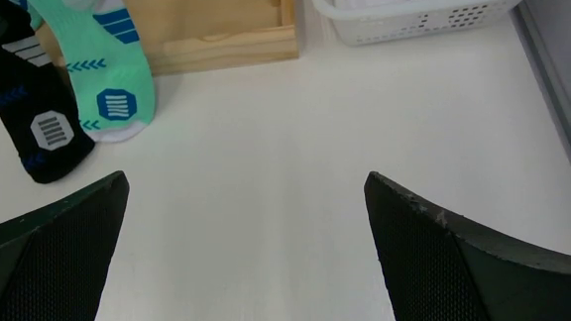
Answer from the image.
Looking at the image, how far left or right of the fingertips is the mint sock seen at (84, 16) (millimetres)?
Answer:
Estimate: 170 mm to the left.
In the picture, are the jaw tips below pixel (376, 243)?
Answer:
No.
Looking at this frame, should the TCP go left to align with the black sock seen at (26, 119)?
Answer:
Yes
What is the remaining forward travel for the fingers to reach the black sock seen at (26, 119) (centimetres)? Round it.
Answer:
Approx. 24 cm.
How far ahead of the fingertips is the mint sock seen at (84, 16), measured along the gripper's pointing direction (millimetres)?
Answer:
Around 264 mm forward.
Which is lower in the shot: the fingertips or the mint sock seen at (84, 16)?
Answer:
In the shot, the fingertips appear lower than the mint sock seen at (84, 16).
